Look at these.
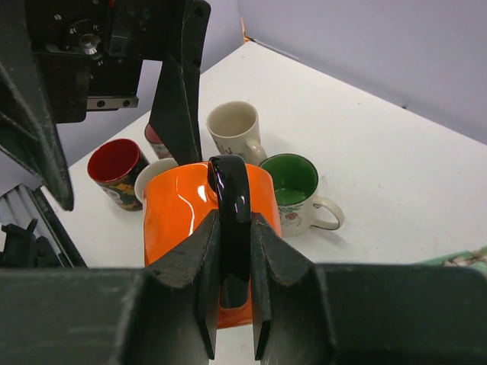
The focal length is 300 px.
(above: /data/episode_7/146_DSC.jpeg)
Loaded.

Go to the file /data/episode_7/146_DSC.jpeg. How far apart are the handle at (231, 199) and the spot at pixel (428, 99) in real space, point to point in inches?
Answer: 25.6
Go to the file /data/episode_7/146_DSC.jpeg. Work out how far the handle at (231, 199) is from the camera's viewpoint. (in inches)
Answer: 5.3
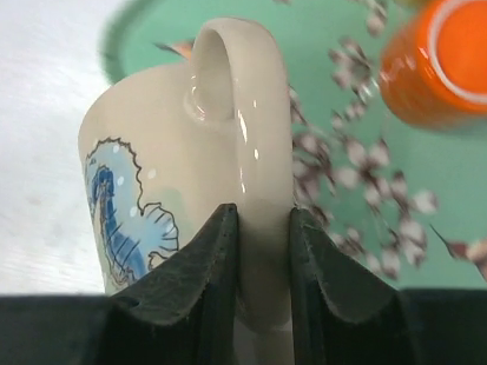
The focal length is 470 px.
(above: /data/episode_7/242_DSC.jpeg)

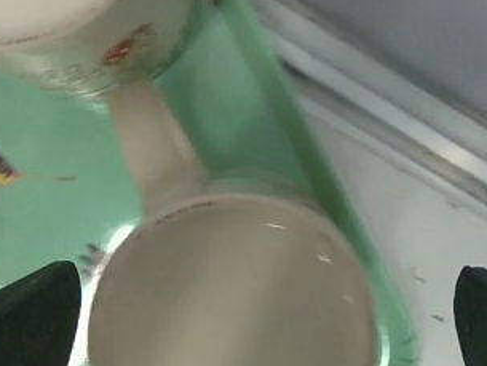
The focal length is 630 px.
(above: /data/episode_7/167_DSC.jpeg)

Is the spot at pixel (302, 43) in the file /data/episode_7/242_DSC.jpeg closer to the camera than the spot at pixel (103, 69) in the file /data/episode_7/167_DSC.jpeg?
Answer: no
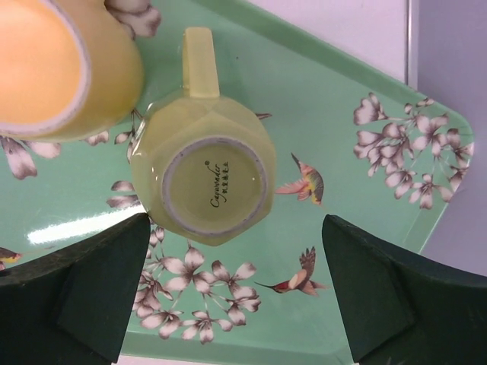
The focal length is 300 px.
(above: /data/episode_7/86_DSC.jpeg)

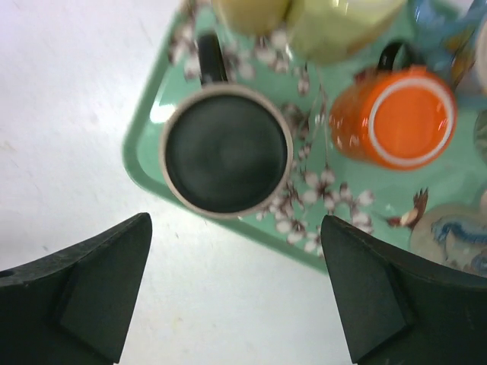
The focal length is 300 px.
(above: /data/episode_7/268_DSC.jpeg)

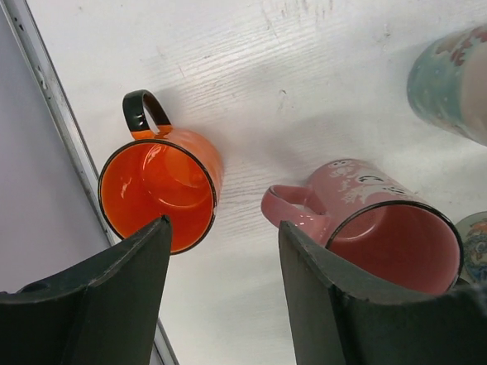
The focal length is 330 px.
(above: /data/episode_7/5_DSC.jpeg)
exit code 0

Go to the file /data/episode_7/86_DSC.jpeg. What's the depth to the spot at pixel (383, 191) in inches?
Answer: 11.6
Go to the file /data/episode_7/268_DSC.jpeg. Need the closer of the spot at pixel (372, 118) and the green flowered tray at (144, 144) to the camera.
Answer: spot at pixel (372, 118)
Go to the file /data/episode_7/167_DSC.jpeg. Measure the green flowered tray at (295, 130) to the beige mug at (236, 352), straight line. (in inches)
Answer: 5.8
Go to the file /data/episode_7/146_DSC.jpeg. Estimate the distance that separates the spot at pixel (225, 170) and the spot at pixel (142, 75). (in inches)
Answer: 29.0
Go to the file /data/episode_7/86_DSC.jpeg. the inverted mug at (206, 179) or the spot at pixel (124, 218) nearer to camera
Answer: inverted mug at (206, 179)
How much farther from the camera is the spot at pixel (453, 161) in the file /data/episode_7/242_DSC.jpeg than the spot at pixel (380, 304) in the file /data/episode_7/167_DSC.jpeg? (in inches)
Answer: 2.6
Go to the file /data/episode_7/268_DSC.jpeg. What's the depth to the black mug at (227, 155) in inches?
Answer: 8.8
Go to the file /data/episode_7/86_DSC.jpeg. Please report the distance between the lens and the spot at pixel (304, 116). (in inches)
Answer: 9.9
